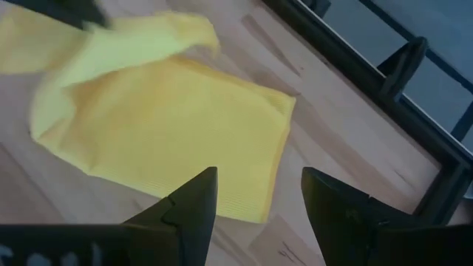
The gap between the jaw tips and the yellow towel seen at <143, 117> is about 17.5 centimeters.
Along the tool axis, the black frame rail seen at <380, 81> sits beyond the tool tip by 19.0 centimeters.
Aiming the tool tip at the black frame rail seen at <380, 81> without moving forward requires 15.6 centimeters to the right and 1.6 centimeters up.
